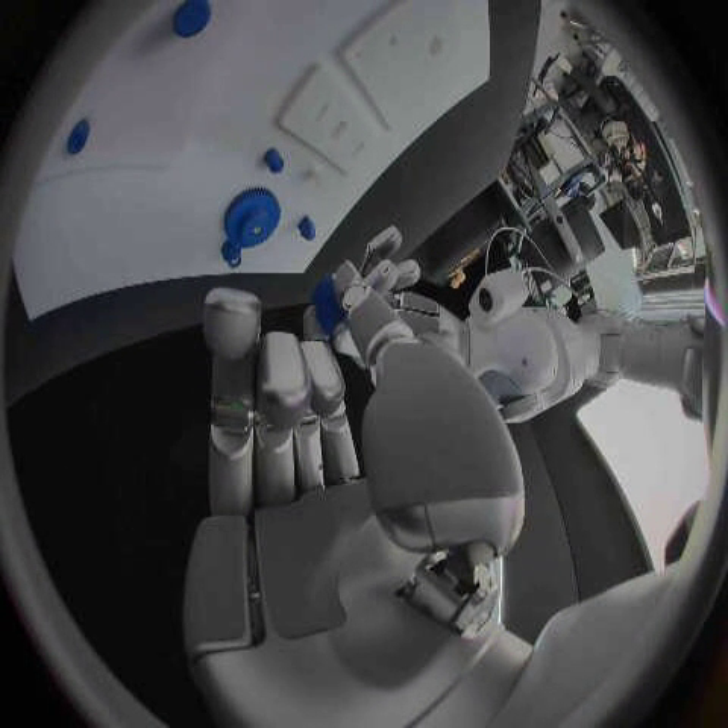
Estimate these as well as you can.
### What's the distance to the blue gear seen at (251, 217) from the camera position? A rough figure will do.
16 cm.

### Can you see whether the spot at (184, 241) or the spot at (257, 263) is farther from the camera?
The spot at (257, 263).

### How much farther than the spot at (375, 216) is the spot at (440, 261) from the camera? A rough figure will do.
96 cm.

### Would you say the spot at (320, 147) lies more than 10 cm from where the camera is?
Yep.

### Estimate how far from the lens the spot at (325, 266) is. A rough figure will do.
39 cm.

